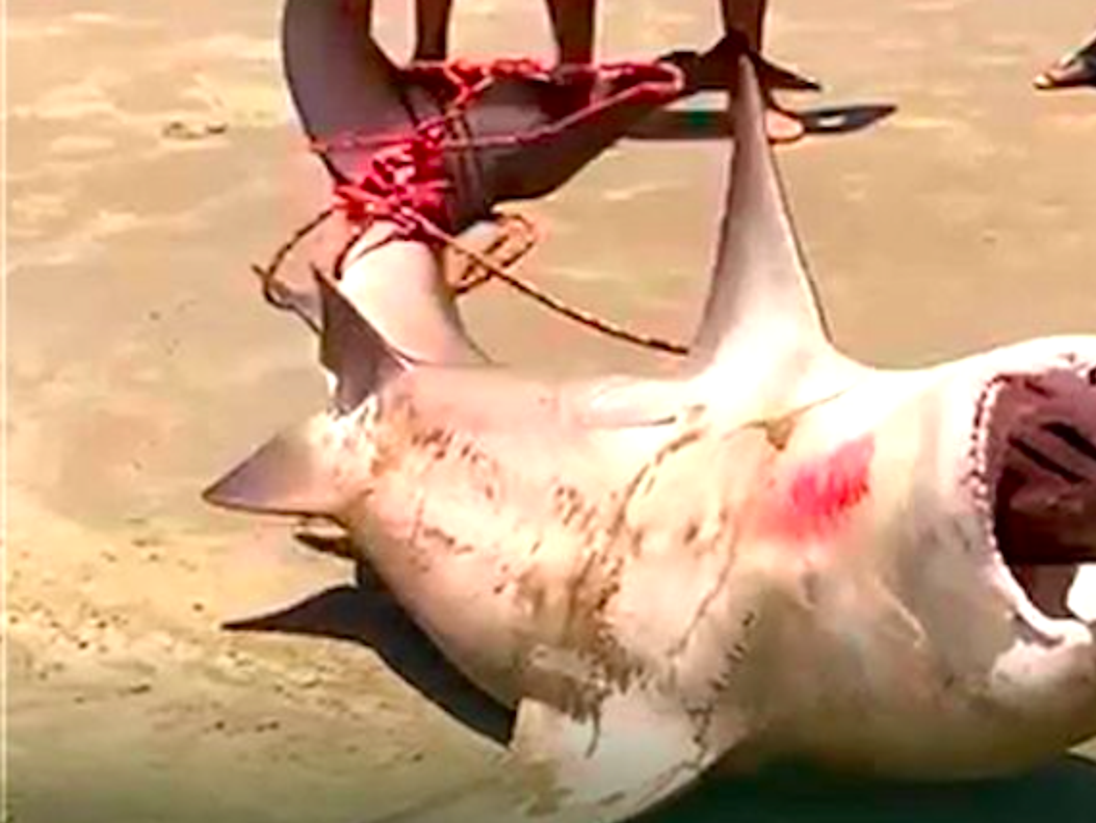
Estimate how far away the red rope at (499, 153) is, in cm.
353.9
